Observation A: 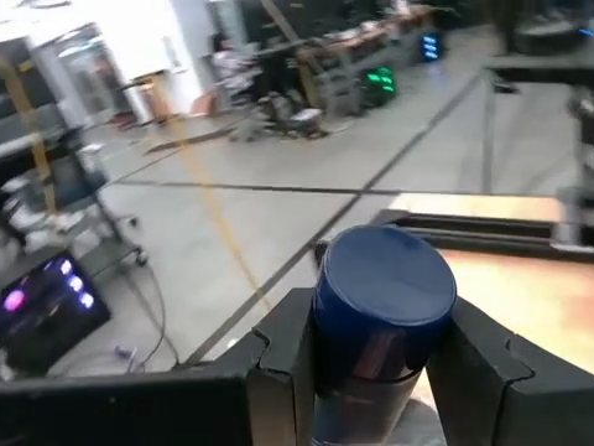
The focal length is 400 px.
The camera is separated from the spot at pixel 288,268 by 2.2 m.
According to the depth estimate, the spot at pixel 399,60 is 5.4 m from the camera.
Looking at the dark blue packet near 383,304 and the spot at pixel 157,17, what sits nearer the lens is the dark blue packet near 383,304.
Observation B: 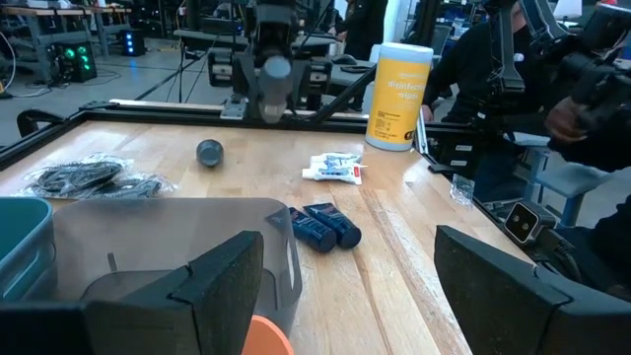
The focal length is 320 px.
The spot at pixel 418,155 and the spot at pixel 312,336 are 0.5 m apart.
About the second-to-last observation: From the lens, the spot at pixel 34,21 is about 4.9 m away.
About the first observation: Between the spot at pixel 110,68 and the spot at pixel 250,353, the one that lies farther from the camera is the spot at pixel 110,68.
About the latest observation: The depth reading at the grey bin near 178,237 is 0.3 m.
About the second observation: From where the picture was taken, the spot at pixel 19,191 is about 0.4 m away.
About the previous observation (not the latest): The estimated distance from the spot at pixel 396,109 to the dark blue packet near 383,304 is 4.6 m.
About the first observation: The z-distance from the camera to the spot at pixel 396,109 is 4.4 m.
